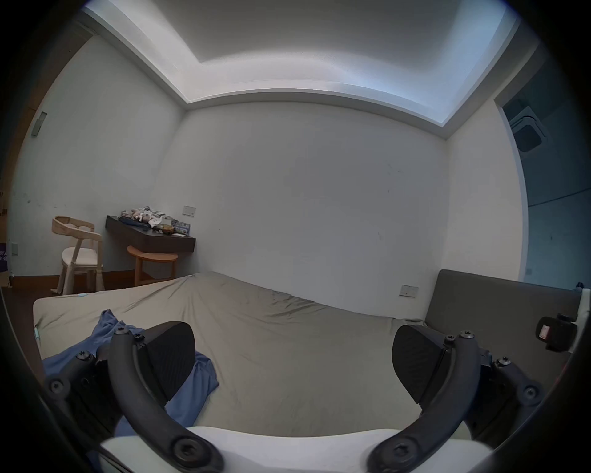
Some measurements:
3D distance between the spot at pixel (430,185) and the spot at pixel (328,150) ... 1.00 meters.
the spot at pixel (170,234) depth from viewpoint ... 1.33 meters.
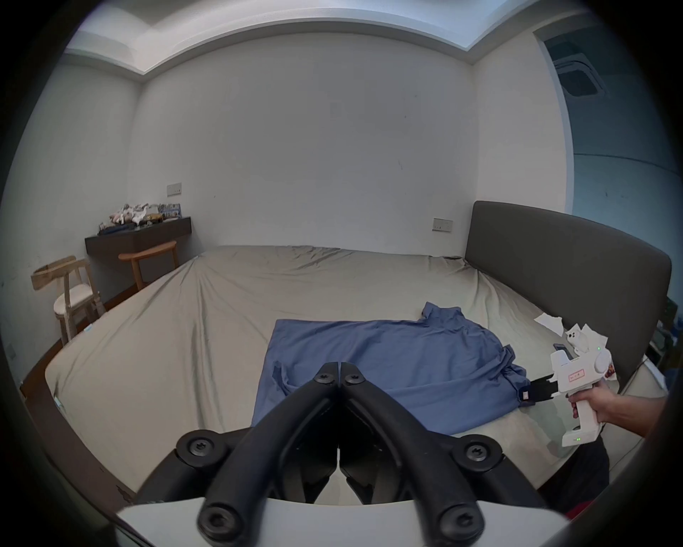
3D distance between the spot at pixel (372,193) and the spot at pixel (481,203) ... 0.82 meters.
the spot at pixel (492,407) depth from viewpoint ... 0.30 meters.
